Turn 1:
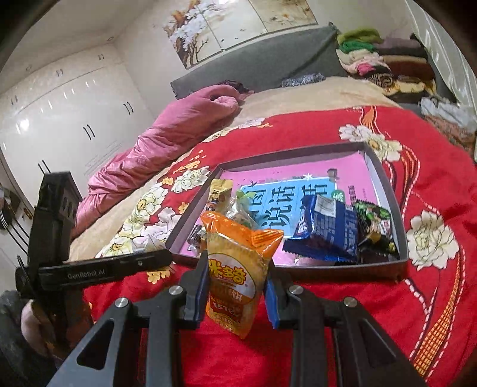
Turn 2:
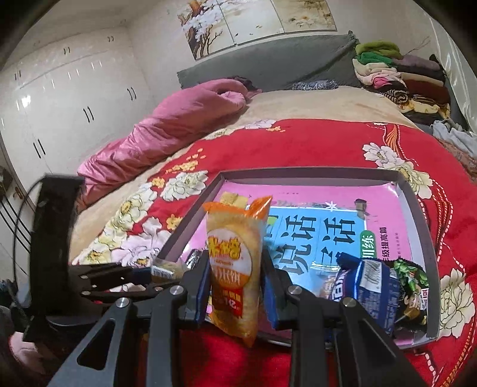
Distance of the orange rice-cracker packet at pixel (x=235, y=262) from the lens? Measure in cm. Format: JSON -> {"estimate_cm": 9}
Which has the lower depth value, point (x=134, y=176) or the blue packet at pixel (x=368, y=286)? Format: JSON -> {"estimate": "blue packet at pixel (x=368, y=286)"}
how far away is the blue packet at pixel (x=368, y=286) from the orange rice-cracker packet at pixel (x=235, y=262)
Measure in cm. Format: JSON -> {"estimate_cm": 9}
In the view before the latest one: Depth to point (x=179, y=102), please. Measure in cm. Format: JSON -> {"estimate_cm": 76}
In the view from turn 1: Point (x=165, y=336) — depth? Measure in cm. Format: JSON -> {"estimate_cm": 5}
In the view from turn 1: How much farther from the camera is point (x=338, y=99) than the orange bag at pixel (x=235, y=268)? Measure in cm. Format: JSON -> {"estimate_cm": 50}
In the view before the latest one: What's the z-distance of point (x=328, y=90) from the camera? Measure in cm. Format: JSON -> {"estimate_cm": 79}
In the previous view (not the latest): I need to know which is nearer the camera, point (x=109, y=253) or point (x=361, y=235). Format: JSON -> {"estimate": "point (x=361, y=235)"}
